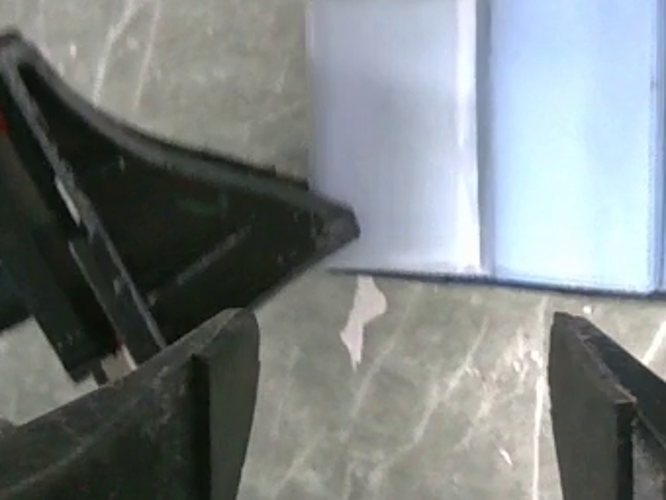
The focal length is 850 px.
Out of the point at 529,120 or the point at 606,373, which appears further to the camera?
the point at 529,120

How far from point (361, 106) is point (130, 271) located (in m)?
0.106

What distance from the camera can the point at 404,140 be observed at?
29.6cm

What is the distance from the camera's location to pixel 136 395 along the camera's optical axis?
4.26 inches

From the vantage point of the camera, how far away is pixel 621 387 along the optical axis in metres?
0.101

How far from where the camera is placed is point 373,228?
0.306 metres

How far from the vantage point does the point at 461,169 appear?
28.1 centimetres

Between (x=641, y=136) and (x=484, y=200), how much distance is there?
0.195ft

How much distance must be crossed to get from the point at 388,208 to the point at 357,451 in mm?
100

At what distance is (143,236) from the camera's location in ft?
0.833

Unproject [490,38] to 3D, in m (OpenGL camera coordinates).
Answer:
(0.050, 0.067, -0.265)

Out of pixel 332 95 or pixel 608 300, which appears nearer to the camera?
pixel 608 300

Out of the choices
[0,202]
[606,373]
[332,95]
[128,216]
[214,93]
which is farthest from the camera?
[214,93]

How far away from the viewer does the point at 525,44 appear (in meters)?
0.252

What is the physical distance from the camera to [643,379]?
0.347 ft

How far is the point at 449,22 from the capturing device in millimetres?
280

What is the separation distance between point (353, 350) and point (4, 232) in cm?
14.2

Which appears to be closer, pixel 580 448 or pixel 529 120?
pixel 580 448

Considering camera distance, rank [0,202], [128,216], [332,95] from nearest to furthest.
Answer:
[0,202], [128,216], [332,95]

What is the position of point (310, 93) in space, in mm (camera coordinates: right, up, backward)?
(-8, 60, -328)

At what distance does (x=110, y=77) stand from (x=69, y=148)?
18.7cm

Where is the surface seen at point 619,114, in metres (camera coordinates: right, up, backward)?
(0.082, 0.038, -0.233)

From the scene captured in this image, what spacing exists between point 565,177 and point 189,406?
164mm
